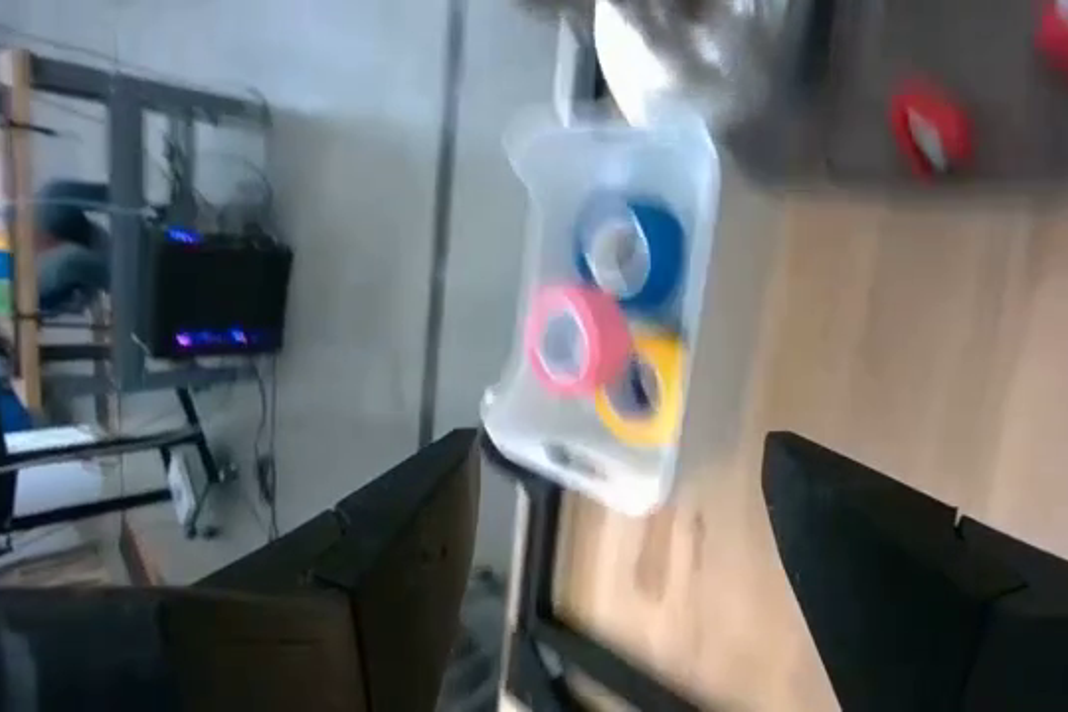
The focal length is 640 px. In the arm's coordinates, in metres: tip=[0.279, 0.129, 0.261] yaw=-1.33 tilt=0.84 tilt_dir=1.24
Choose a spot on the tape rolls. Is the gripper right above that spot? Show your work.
Tape rolls: pixel (604, 319)
Going straight down, the gripper lands at: (969, 430)
Gap right in the image ≈ -0.153 m
Gap up in the image ≈ 0.059 m
Image right, in the arm's axes = (cos(yaw), sin(yaw)) = (cos(-1.33), sin(-1.33)) = (0.238, -0.971)
Image up, in the arm's axes = (-sin(yaw), cos(yaw)) = (0.971, 0.238)
Move = gap right × image right + gap up × image up = -0.153 × (0.238, -0.971) + 0.059 × (0.971, 0.238) = (0.021, 0.163) m
New position = tip + move = (0.279, 0.129) + (0.021, 0.163) = (0.300, 0.292) m
Distance to move = √(0.021² + 0.163²) = 0.164 m
Lined up (within 0.02 m)? 0.164 ≥ 0.02, so no
